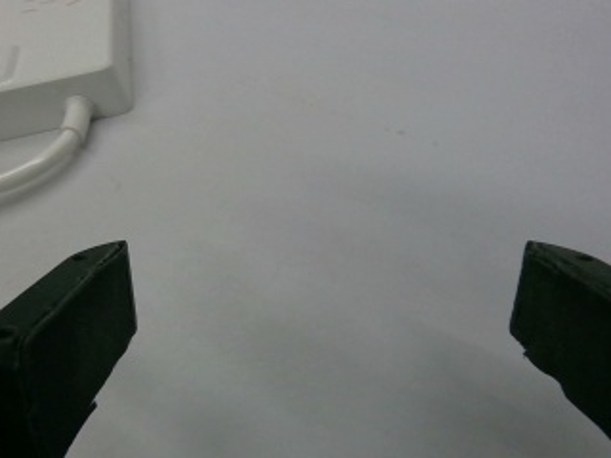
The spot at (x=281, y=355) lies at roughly 12 cm from the camera.
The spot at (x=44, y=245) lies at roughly 15 cm from the camera.
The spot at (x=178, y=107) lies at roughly 19 cm from the camera.
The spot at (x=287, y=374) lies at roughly 12 cm from the camera.
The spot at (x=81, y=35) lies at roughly 19 cm from the camera.
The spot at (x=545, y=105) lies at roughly 18 cm from the camera.
